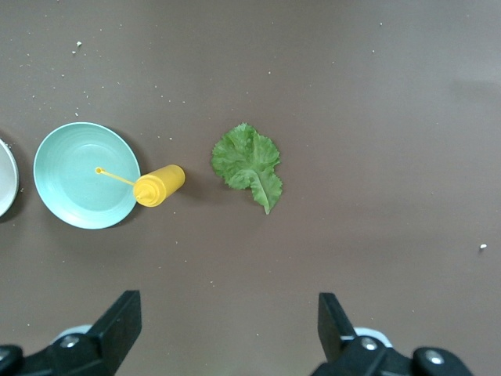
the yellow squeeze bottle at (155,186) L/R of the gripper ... Left.
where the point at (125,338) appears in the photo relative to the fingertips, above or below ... Below.
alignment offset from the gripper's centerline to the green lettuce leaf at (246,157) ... 0.003 m to the right; 0.073 m up.
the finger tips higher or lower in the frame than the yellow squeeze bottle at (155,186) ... Lower.
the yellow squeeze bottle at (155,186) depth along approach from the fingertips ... 0.271 m.
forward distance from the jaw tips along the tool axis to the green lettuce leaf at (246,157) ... 0.404 m.
